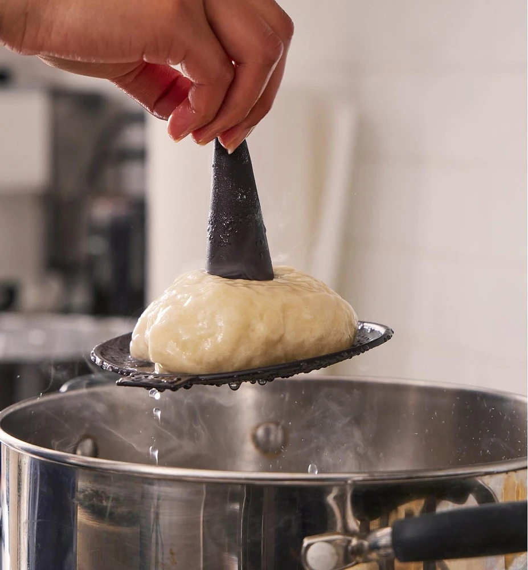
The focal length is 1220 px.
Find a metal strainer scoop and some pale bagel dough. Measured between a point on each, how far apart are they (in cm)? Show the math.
Metal strainer scoop: at (230, 263), depth ~ 58.3 cm
Pale bagel dough: at (241, 322), depth ~ 55.8 cm
Gap across the image ~ 2.8 cm
Depth gap = 58.3 - 55.8 = 2.5 cm
Straight-line distance = sqrt(gap across the image**2 + depth gap**2) = sqrt(2.8**2 + 2.5**2) = 3.8 cm
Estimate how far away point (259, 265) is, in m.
0.59
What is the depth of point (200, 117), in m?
0.54
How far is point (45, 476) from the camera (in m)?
0.51
